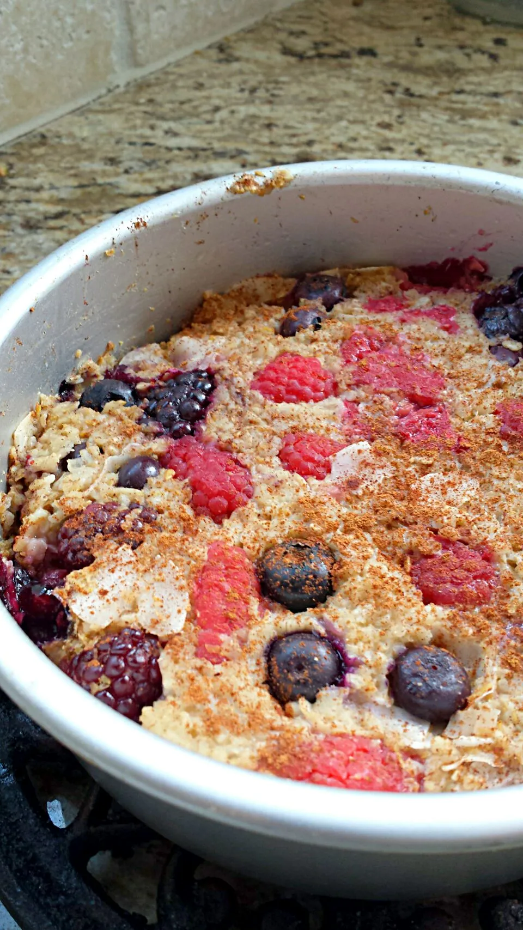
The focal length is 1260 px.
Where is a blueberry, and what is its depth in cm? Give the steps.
Position in the image: (429, 684)
Edge pixels: (394, 663), (465, 703)
Apparent span = sqrt((465 - 394)^2 + (703 - 663)^2) = 81 px
True span: about 1.5 cm
Depth = focal length * true span / apparent span = 1260 * 1.5 / 81 = 23.3 cm
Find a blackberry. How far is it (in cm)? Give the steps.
Position in the image: (99, 526)
Edge pixels: (57, 548), (152, 510)
Apparent span = sqrt((152 - 57)^2 + (548 - 510)^2) = 102 px
True span: about 2.1 cm
Depth = focal length * true span / apparent span = 1260 * 2.1 / 102 = 25.9 cm
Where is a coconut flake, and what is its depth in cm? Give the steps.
Position in the image: (127, 593)
Edge pixels: (57, 589), (188, 599)
Apparent span = sqrt((188 - 57)^2 + (599 - 589)^2) = 131 px
True span: about 2.5 cm
Depth = focal length * true span / apparent span = 1260 * 2.5 / 131 = 24.0 cm
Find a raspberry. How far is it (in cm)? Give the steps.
Position in the image: (347, 765)
Edge pixels: (273, 768), (412, 779)
Apparent span = sqrt((412 - 273)^2 + (779 - 768)^2) = 139 px
True span: about 2.4 cm
Depth = focal length * true span / apparent span = 1260 * 2.4 / 139 = 21.8 cm
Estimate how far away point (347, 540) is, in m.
0.248
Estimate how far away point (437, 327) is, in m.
0.297
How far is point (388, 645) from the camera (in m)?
0.234
